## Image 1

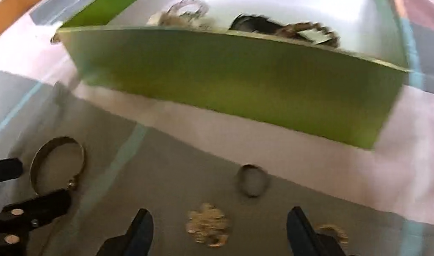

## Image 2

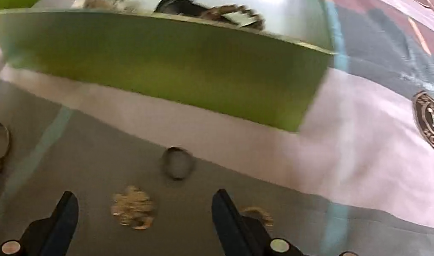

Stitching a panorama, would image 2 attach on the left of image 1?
no
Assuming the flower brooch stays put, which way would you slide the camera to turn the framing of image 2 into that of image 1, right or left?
left
